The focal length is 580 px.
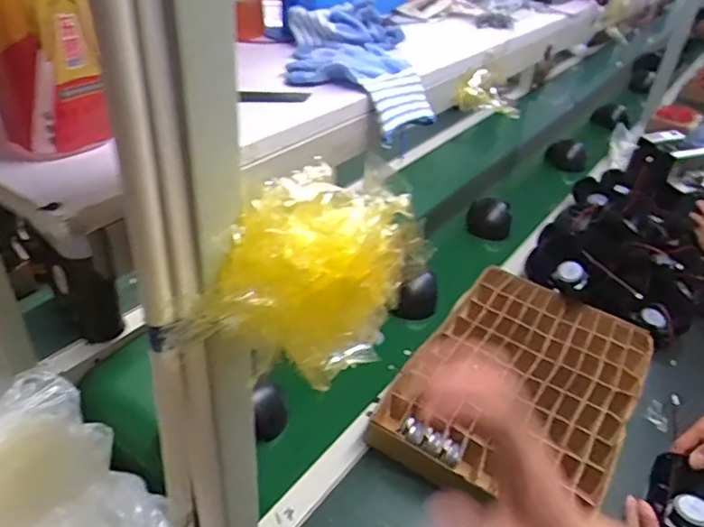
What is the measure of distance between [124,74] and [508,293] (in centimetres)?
85.9

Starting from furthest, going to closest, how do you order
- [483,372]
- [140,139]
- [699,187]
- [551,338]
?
[699,187], [551,338], [483,372], [140,139]

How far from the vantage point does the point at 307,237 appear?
13.81 inches

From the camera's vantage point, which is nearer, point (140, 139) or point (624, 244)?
point (140, 139)

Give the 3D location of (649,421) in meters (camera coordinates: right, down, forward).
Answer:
(0.465, 0.248, 0.899)

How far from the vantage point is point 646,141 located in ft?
4.803

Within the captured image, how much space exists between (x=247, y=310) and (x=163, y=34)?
162 mm

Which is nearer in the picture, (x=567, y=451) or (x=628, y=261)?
(x=567, y=451)

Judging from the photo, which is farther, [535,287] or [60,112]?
[535,287]

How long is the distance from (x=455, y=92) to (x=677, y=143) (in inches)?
36.65

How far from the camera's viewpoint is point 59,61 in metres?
0.361

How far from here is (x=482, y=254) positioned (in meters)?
1.355

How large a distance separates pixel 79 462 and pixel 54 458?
0.092 ft

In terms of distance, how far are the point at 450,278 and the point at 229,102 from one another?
46.48 inches

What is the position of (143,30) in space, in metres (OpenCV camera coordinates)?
(-0.104, -0.117, 0.288)

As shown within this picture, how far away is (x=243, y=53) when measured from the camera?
665 mm

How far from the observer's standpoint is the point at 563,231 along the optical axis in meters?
1.175

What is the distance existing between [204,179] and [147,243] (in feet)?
0.176

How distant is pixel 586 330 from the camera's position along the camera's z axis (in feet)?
3.193

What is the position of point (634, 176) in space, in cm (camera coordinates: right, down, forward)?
(66.8, -20.6, 136.3)

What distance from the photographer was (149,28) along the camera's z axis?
0.945ft

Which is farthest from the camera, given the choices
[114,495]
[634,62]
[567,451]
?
[634,62]

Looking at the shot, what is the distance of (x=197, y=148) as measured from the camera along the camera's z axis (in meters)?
0.337
